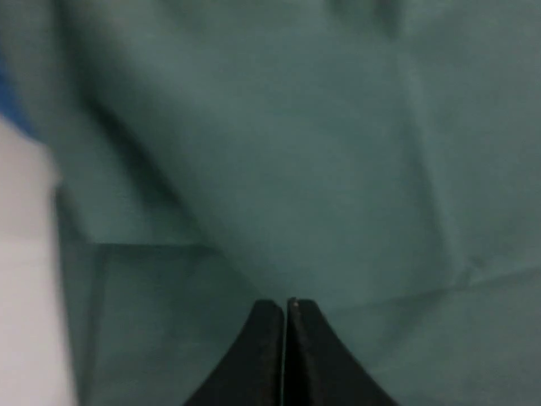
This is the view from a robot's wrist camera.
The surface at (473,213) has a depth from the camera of 22 centimetres.
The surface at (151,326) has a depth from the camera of 22 centimetres.
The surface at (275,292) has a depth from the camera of 22 centimetres.
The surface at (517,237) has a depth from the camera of 23 centimetres.
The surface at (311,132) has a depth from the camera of 21 centimetres.
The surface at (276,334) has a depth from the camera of 10 centimetres.
